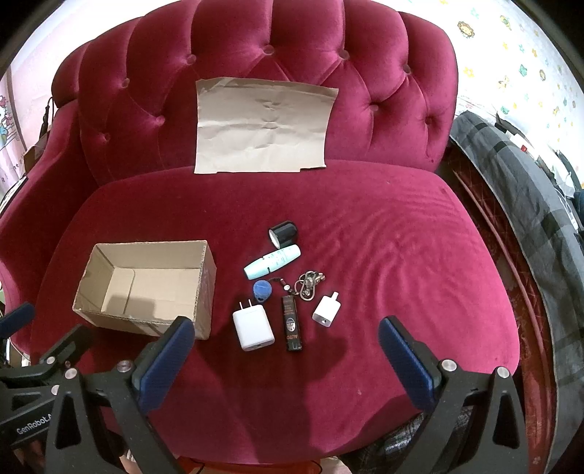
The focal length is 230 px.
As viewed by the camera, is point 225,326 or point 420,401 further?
point 225,326

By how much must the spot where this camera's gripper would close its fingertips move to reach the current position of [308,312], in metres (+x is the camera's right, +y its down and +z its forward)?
(0.028, 0.045, 0.177)

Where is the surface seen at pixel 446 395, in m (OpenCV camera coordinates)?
(0.053, 0.047, 0.049)

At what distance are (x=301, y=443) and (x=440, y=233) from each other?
0.46 metres

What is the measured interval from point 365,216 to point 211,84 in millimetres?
423

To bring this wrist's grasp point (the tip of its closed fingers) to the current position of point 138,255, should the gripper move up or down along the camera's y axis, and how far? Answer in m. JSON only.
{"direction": "up", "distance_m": 0.033}

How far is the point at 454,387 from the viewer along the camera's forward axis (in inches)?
2.01

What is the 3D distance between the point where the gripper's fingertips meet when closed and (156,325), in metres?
0.18

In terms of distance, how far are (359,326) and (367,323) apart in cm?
1.4

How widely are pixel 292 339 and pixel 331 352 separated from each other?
0.181 feet

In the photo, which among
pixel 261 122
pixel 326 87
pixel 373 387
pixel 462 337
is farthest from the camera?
pixel 261 122

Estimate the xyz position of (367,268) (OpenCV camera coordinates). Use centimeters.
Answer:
(13.0, 2.4, 34.8)

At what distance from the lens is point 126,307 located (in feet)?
0.93

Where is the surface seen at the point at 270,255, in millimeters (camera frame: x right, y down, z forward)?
(-25, 2, 331)

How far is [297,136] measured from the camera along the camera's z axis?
48.3 cm

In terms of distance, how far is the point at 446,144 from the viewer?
20.02 inches

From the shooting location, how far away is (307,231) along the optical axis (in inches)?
15.16

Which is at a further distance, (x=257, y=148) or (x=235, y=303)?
(x=257, y=148)

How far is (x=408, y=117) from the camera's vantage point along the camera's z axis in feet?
1.48

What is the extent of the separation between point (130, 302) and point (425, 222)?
22.74 inches

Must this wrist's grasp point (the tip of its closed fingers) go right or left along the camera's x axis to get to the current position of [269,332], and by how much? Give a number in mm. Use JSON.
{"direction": "left", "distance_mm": 23}

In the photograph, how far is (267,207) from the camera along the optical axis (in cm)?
41.3

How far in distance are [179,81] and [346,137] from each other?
1.407ft

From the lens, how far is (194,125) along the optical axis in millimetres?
440

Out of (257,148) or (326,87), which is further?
(257,148)

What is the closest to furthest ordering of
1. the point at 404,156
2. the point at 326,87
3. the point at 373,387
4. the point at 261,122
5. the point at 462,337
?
1. the point at 373,387
2. the point at 462,337
3. the point at 326,87
4. the point at 261,122
5. the point at 404,156

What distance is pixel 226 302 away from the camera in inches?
12.13
